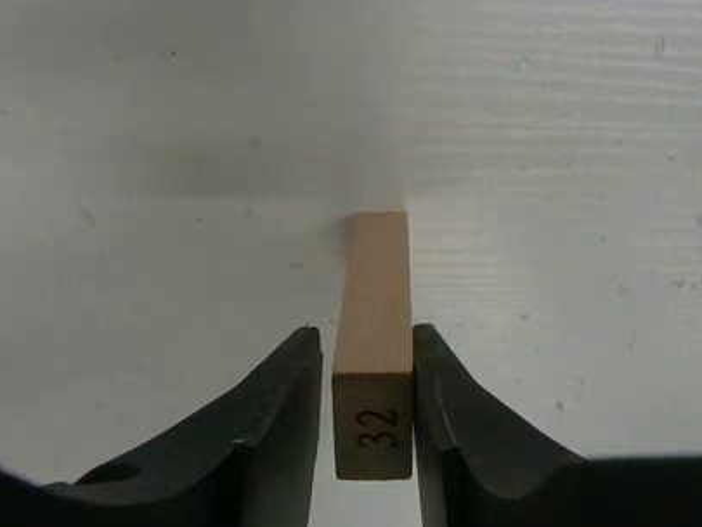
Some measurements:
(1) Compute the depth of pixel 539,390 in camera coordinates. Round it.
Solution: Approximately 8 in.
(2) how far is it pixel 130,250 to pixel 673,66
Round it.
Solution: Approximately 6 in.
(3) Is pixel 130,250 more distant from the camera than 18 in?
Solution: No.
